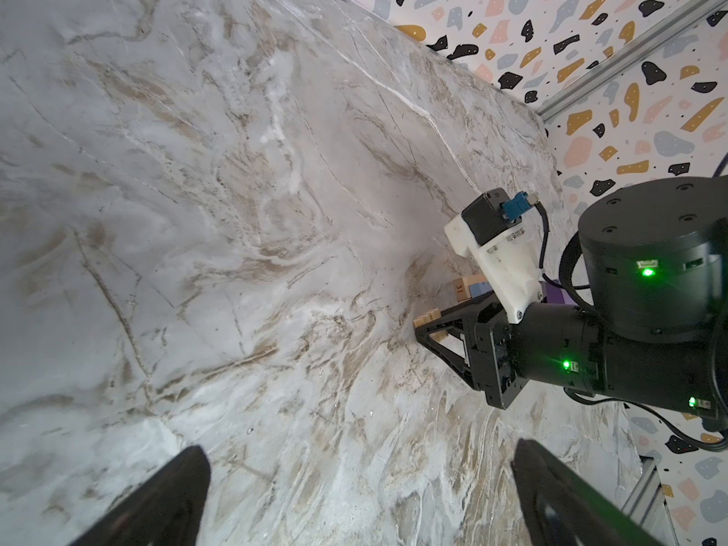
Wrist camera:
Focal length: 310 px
camera to the point at (356, 278) distance pls
11.7 in
From where this photo was taken, how far away is the point at (648, 302)?
6.0 in
Looking at this photo, is the point at (664, 389) or the point at (595, 506) farther from where the picture was taken?
the point at (664, 389)
What's the depth of the point at (263, 123) in this frame?
11.1 in
quick q: the point at (54, 444) under 4 in from the cam? (yes/no)
no
